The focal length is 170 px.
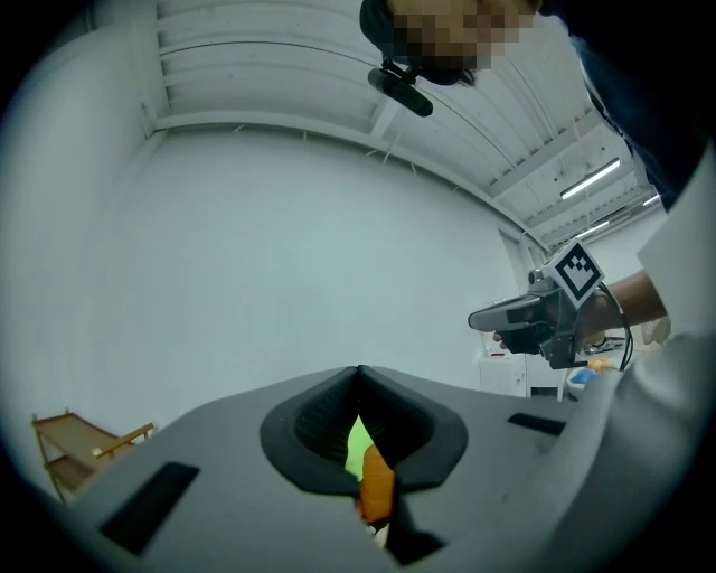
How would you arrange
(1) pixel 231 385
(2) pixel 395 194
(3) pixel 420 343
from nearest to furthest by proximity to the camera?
(1) pixel 231 385 < (3) pixel 420 343 < (2) pixel 395 194

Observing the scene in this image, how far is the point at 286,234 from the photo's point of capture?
1.044 m

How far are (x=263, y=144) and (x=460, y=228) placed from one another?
220.0 centimetres

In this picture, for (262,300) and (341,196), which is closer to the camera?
(262,300)

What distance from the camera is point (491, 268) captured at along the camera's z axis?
1.600 metres

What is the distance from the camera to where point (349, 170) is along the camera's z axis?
4.623ft

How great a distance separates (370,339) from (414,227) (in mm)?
1023

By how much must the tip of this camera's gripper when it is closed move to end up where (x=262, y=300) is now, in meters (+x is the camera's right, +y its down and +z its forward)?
(-0.550, 0.030, 0.770)

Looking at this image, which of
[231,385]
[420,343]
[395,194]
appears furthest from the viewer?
[395,194]

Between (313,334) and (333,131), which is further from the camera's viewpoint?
(333,131)

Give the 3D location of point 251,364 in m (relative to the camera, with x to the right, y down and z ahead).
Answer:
(-0.566, 0.416, 0.759)

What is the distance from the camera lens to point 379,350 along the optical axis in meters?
0.977

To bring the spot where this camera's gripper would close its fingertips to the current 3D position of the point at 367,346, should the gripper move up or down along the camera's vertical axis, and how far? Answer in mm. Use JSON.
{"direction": "down", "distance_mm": 307}

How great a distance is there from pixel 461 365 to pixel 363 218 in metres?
1.358

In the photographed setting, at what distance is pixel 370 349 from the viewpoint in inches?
38.01

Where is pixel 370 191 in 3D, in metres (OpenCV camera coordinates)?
(0.112, -0.838, 1.388)

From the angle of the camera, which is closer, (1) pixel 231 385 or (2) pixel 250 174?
(1) pixel 231 385

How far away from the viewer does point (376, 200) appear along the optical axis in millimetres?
1371

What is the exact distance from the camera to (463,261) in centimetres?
146.6

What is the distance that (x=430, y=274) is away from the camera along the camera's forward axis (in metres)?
1.285

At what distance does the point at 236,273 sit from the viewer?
2.873 ft

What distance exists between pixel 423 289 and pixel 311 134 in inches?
73.93

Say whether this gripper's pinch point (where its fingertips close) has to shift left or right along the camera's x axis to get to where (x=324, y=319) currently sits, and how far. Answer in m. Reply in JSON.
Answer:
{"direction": "left", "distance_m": 0.199}

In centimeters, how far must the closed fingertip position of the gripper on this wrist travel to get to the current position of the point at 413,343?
105.8

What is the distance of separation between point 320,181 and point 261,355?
4.404 feet

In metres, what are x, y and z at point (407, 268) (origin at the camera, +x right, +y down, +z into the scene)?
(0.373, -0.134, 1.240)

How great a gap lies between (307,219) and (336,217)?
0.215 m
